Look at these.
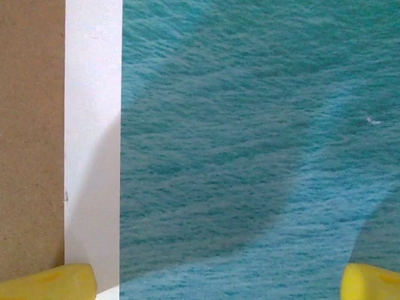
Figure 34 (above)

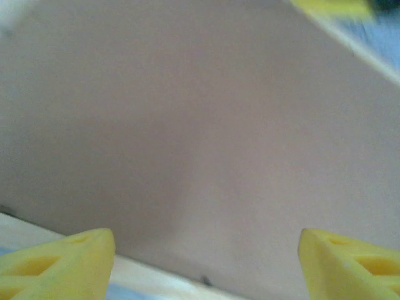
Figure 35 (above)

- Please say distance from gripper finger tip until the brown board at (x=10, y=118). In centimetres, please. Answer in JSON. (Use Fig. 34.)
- {"value_cm": 7.6}
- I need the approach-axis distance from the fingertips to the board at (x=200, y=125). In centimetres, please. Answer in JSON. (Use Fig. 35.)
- {"value_cm": 13.1}
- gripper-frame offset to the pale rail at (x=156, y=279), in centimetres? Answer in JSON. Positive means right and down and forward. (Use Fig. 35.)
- {"right_cm": -3.4, "down_cm": 8.0, "forward_cm": 4.4}
